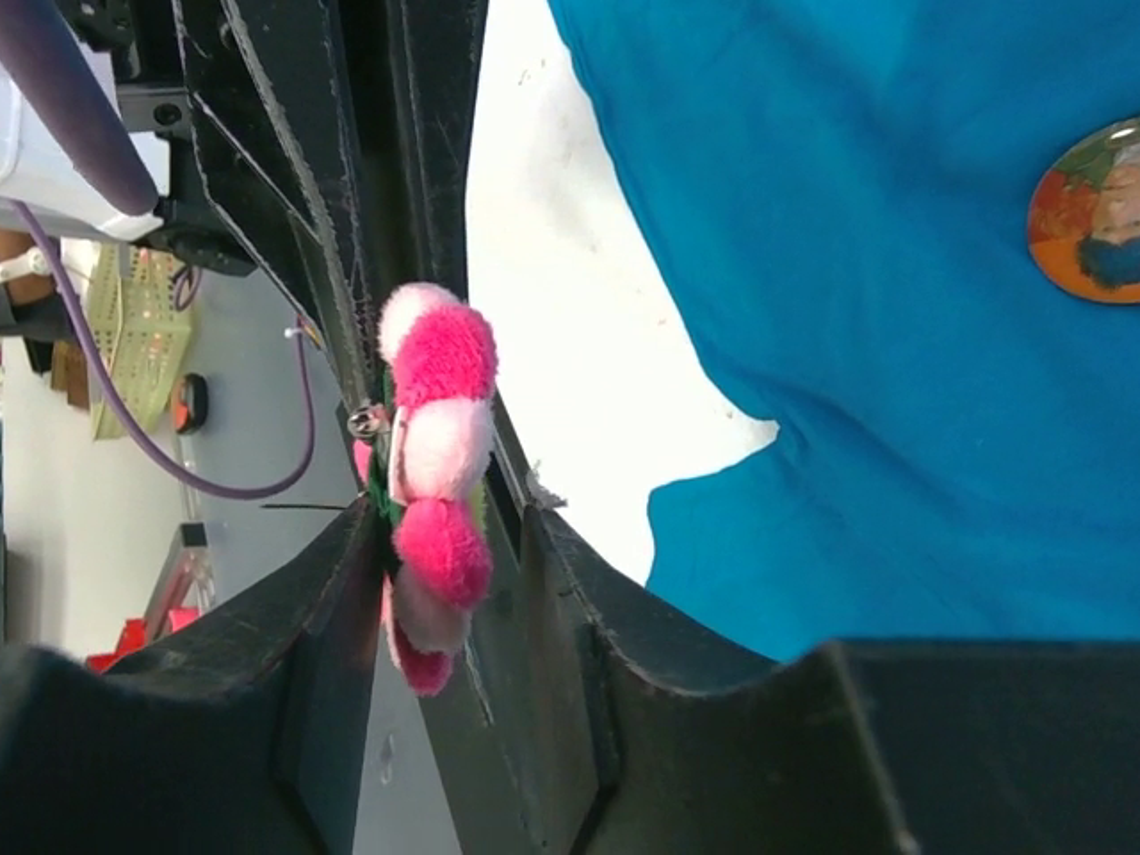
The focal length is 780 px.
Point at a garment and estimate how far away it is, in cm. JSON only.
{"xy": [984, 494], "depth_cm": 20.9}
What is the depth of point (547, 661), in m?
0.11
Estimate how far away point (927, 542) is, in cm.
21.7
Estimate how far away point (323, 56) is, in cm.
12.3
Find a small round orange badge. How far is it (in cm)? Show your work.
Pixel: (1130, 196)
Endpoints: (1127, 120), (1127, 303)
Size in the image = 303 - 120 = 183 px
Real size ~ 4.4 cm
Depth = focal length * real size / size in the image = 780 * 4.4 / 183 = 18.8 cm
